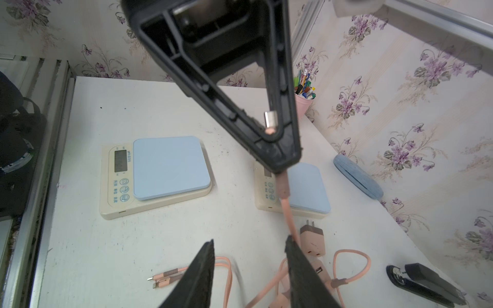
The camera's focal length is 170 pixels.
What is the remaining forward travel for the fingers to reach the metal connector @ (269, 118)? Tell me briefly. Close to 2.1 cm.
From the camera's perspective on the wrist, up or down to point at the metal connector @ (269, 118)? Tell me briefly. Up, as the camera sees it.
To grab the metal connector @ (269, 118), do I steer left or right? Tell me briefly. For the metal connector @ (269, 118), it's right.
